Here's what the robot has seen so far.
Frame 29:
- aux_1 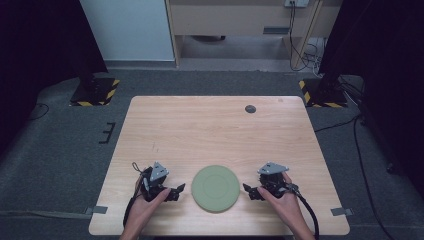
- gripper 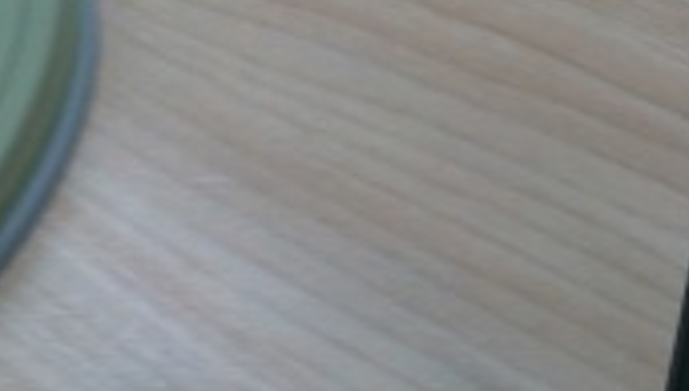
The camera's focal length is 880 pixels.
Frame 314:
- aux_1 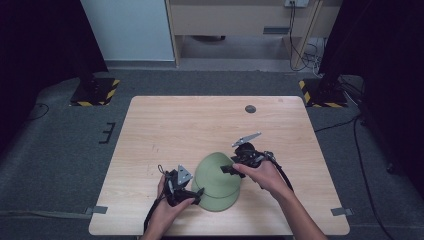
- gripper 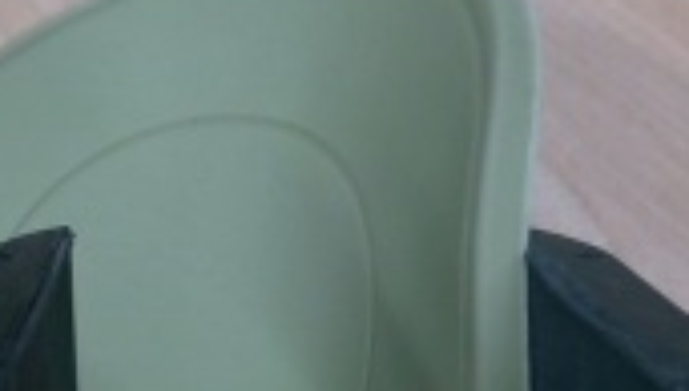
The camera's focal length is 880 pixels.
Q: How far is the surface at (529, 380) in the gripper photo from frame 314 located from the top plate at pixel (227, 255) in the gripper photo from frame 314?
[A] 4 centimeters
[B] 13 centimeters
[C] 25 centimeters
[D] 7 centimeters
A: D
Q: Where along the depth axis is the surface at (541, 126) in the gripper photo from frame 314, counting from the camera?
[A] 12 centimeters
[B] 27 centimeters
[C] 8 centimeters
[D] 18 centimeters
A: D
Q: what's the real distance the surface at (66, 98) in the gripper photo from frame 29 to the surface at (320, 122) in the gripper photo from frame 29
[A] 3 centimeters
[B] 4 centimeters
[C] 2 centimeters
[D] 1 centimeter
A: B
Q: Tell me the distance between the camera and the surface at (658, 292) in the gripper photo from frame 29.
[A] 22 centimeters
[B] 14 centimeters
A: B
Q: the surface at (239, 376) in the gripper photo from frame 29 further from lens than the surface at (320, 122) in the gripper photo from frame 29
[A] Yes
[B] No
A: B
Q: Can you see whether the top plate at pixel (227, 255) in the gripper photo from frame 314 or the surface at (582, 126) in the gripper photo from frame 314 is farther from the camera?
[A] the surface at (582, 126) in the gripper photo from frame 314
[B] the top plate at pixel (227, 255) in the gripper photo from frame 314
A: A
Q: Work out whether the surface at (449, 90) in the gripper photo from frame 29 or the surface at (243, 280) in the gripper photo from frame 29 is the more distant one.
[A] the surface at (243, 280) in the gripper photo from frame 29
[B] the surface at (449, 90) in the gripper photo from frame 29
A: B
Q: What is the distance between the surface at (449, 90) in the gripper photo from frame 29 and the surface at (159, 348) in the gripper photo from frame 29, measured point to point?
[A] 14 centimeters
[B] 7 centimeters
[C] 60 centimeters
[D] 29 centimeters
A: B
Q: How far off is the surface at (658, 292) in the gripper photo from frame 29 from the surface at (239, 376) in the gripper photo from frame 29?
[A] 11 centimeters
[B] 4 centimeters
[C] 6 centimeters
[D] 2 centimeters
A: C
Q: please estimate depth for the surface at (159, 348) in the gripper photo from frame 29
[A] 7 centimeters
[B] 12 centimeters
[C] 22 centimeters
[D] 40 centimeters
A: B
